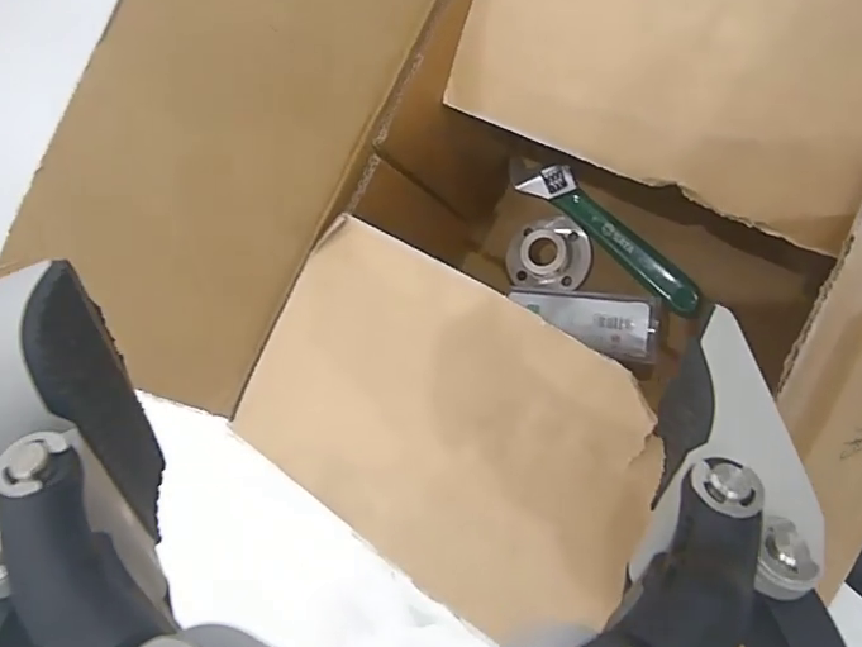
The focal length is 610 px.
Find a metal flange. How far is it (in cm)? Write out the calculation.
Pixel: (546, 252)
Opposite edges: (505, 254), (594, 254)
Size in pixels = 594 - 505 = 89 px
Real size ≈ 5.5 cm
Depth = focal length · real size / size in pixels = 610 · 5.5 / 89 = 37.7 cm
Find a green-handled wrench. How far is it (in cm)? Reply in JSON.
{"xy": [619, 238], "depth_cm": 35.8}
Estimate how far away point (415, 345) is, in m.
0.26
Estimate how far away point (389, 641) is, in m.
0.38
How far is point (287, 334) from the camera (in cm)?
28.9
